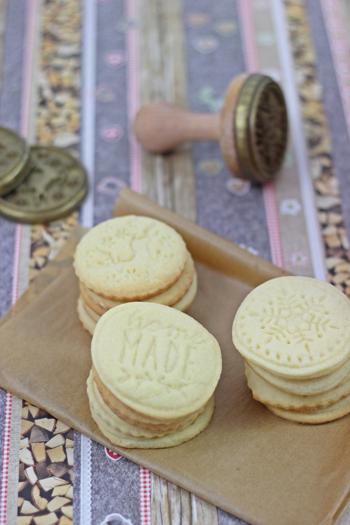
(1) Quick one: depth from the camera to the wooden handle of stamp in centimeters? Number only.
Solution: 57.9
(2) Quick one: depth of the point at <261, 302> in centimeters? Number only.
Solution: 45.9
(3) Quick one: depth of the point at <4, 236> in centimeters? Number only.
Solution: 54.7
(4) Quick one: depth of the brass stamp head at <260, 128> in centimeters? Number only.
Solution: 54.2
